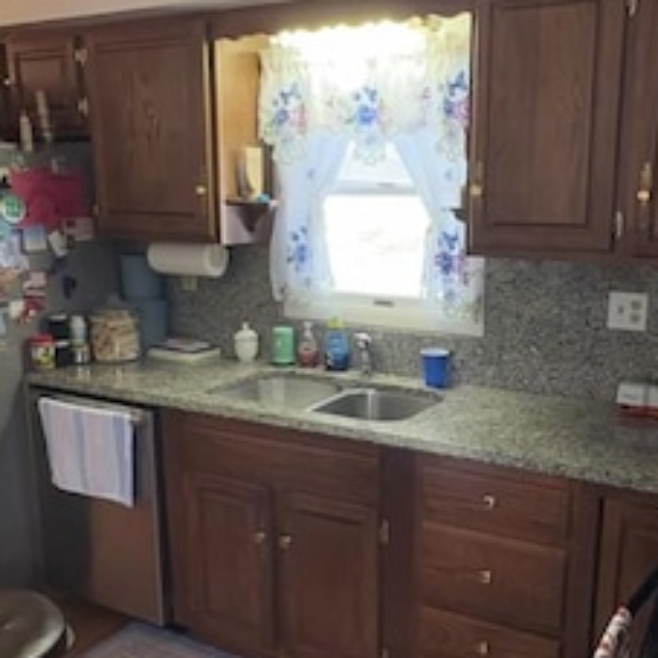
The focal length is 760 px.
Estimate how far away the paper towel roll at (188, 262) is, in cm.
276.6
